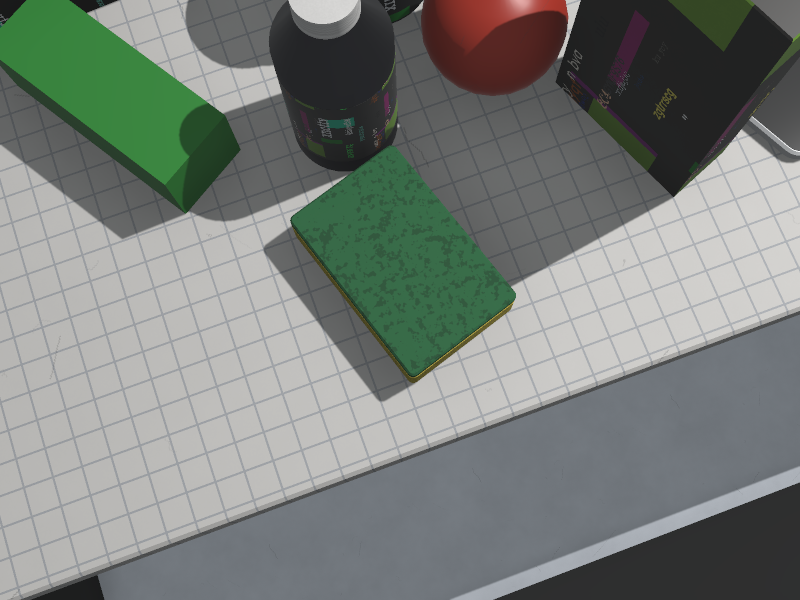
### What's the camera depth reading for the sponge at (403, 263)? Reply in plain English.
The sponge at (403, 263) sits 49.7 centimetres from the camera.

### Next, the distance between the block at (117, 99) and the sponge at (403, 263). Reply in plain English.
The block at (117, 99) and the sponge at (403, 263) are 16.5 centimetres apart.

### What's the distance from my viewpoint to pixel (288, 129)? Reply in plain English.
The photo places pixel (288, 129) at a depth of 54.3 centimetres.

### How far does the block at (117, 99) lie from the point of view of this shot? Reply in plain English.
From the viewpoint of this photo, the block at (117, 99) is 49.9 centimetres away.

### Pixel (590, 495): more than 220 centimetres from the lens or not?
No.

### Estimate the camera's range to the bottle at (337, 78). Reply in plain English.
From the viewpoint of this photo, the bottle at (337, 78) is 43.9 centimetres away.

